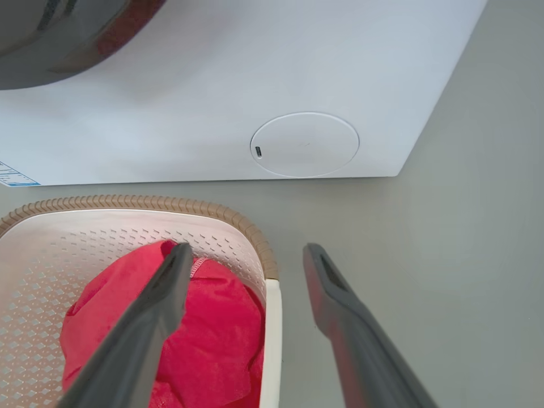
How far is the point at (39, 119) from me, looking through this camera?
23 cm
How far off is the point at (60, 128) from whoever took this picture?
25 cm
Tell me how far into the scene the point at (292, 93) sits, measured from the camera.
20 cm
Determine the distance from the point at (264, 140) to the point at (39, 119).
21 cm
